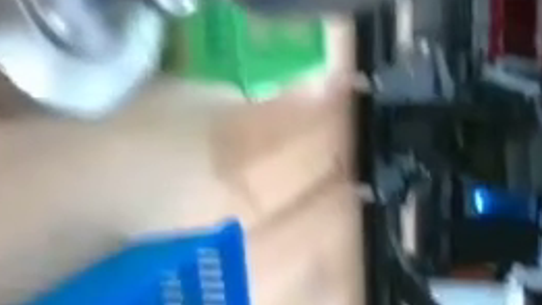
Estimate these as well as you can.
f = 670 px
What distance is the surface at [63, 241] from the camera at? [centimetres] 31.2 centimetres
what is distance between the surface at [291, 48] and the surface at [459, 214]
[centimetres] 392.1 centimetres
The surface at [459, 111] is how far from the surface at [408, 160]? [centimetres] 7.8 centimetres
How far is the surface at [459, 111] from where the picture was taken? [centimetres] 63.2 centimetres
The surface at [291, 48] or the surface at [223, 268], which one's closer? the surface at [223, 268]
